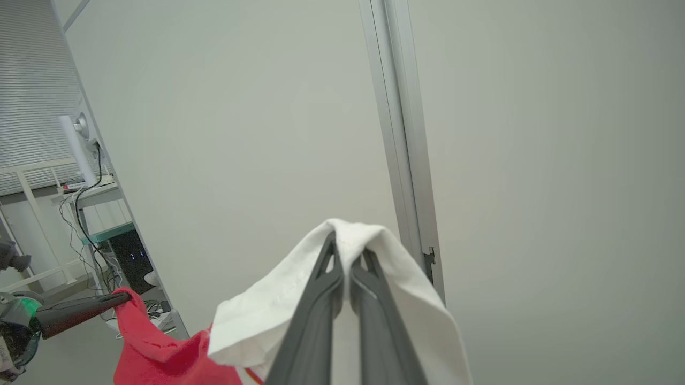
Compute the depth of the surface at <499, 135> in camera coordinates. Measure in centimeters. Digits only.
35.2
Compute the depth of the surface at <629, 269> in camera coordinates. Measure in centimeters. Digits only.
31.2
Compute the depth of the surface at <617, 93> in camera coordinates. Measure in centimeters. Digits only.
27.9
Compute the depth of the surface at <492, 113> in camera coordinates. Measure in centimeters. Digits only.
34.9
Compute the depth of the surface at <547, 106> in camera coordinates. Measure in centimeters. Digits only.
31.7
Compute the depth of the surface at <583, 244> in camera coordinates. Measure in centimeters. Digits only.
33.3
